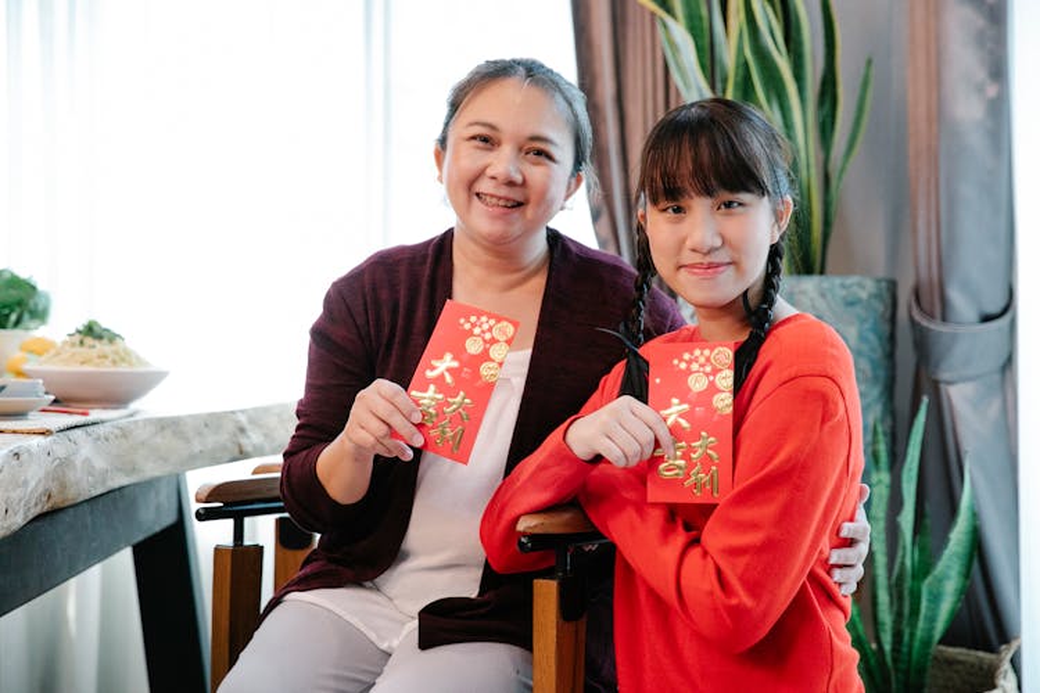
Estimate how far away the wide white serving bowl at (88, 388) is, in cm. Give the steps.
Edge pixels: (25, 371), (169, 373)
Real size ≈ 24.7 cm
Size in the image = √((169 - 25)² + (373 - 371)²) = 144 px
Focal length ≈ 1080 px
Depth = focal length × real size / size in the image = 1080 × 24.7 / 144 = 185.2 cm
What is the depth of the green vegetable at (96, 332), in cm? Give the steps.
Edge pixels: (70, 333), (123, 339)
Real size ≈ 9.8 cm
Size in the image = √((123 - 70)² + (339 - 333)²) = 53 px
Depth = focal length × real size / size in the image = 1080 × 9.8 / 53 = 199.7 cm
